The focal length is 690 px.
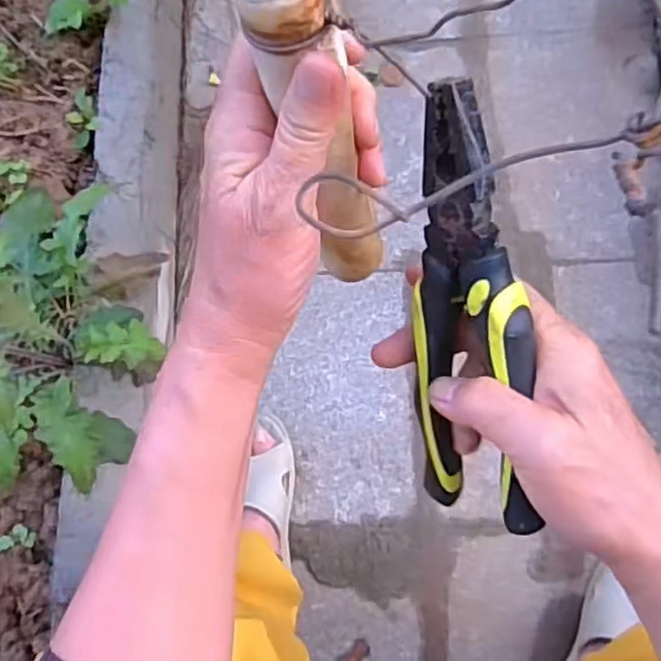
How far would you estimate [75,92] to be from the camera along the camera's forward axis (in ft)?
2.626

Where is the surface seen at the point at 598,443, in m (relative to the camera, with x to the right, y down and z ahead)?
(0.100, 0.042, 0.260)

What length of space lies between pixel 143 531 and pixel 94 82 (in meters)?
0.667

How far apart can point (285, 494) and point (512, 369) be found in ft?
1.812

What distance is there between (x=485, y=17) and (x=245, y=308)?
2.485 feet

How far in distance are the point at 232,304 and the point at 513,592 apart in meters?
0.632

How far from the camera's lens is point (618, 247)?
0.820 m

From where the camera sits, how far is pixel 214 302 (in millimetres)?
268

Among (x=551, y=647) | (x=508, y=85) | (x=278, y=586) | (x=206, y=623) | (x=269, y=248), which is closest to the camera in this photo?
(x=269, y=248)

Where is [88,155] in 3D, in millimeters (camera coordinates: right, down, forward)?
(-280, -202, 800)

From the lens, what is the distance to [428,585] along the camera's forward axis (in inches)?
30.79

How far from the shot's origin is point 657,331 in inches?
31.43

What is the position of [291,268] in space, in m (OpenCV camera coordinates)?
(-0.015, -0.023, 0.262)

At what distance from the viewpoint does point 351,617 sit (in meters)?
0.787

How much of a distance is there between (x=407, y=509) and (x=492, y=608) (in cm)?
14.0

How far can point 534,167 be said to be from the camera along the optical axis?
84.2cm

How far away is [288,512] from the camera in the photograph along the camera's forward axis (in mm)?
792

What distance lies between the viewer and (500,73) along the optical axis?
0.873 metres

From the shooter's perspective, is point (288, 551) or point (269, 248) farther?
point (288, 551)

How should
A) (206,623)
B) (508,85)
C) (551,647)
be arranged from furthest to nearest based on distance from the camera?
(508,85) → (551,647) → (206,623)

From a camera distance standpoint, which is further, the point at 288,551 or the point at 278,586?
the point at 288,551

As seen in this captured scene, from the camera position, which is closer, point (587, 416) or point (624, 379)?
point (587, 416)

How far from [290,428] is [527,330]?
22.81 inches
